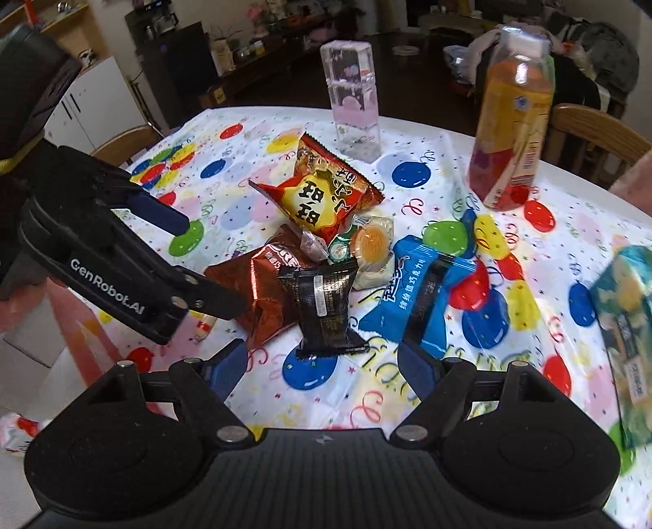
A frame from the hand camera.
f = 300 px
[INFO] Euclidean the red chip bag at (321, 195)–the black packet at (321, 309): 101 mm
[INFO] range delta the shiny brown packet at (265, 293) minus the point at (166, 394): 144 mm
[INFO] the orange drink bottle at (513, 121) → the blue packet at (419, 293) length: 171 mm
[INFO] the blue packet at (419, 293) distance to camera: 210 mm
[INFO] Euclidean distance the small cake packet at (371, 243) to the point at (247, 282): 102 mm
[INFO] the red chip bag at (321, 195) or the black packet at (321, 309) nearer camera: the black packet
